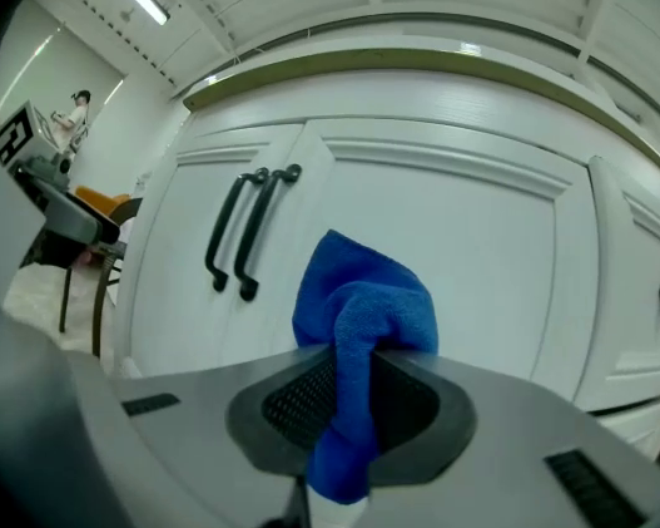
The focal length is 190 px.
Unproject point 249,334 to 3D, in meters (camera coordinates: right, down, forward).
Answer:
(-0.068, 0.059, 0.151)

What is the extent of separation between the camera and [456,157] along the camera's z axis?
11.4cm

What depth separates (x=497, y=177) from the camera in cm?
10.2

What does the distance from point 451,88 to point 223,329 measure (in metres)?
0.324

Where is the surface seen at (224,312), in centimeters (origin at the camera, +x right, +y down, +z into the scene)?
(-9.7, 4.5, 16.4)

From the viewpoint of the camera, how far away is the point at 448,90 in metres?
0.122

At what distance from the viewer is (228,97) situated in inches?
9.83

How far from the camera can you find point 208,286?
17.7 centimetres

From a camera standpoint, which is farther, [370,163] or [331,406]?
[370,163]

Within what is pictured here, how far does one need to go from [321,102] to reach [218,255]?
0.196m

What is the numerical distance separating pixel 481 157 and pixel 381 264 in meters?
0.120

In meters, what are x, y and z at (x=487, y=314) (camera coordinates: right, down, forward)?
(0.101, 0.034, 0.096)

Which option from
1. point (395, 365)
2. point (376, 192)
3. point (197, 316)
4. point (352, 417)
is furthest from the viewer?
point (197, 316)

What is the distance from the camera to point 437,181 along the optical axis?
120mm

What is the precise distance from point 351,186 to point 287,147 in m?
0.087

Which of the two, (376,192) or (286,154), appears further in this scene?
(286,154)

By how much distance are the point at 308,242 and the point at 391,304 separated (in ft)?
0.262

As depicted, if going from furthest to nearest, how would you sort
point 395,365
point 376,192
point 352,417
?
point 376,192, point 352,417, point 395,365

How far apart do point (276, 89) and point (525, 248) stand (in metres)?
0.339

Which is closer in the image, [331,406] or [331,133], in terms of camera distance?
[331,406]

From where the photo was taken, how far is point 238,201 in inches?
7.15

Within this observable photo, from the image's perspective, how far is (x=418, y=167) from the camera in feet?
0.416

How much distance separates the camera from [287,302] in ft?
0.472
